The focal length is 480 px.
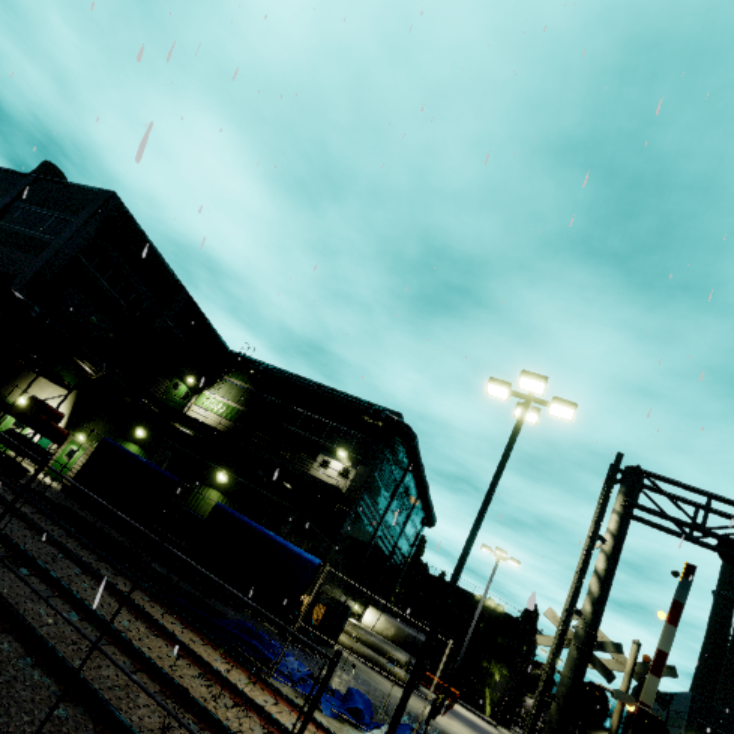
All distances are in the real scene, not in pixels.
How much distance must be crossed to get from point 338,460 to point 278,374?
26.5 feet

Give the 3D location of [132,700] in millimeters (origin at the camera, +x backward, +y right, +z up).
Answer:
(-6034, -3150, -4484)

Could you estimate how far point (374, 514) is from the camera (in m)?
36.0

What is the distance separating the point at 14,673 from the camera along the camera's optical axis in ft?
15.9

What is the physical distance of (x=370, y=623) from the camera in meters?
38.6

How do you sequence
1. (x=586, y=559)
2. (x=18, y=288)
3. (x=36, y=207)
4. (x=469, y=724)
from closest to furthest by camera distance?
(x=586, y=559) → (x=18, y=288) → (x=36, y=207) → (x=469, y=724)

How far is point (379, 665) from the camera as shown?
3175 centimetres

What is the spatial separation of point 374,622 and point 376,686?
1503 centimetres

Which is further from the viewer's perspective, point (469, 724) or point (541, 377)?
point (469, 724)

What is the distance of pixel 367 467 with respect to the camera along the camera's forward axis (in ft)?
105

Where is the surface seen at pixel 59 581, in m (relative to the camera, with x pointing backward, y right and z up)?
(-8.04, -5.56, -3.89)

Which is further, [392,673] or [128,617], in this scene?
[392,673]

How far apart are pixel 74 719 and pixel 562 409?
12.7m

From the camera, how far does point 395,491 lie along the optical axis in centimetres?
3894

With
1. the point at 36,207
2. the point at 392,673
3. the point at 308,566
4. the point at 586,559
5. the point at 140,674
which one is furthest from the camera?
the point at 392,673

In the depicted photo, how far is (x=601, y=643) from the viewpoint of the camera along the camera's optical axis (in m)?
11.6

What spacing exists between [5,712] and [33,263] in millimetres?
26444

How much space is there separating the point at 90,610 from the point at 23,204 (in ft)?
100

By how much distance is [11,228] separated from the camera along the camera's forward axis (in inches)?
1076

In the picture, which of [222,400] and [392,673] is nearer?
[392,673]

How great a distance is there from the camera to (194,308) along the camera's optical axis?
35138 millimetres

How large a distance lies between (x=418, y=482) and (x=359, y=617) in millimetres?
13617

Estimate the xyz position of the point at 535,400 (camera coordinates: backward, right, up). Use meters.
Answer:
(-14.27, 4.73, -1.00)
